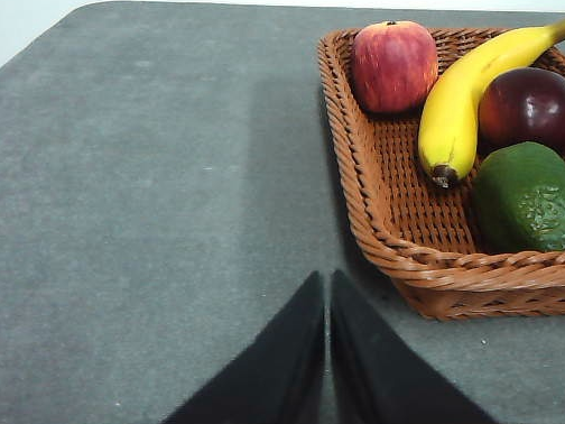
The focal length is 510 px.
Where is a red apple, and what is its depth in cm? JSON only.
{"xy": [394, 64], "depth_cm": 37.3}
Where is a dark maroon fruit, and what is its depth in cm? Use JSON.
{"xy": [528, 107], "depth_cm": 32.7}
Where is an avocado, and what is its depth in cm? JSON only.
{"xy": [535, 199], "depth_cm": 25.0}
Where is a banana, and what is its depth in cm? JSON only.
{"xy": [468, 95], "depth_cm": 36.0}
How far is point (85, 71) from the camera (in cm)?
49.3
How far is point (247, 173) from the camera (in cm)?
36.1
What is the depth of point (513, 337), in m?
0.252
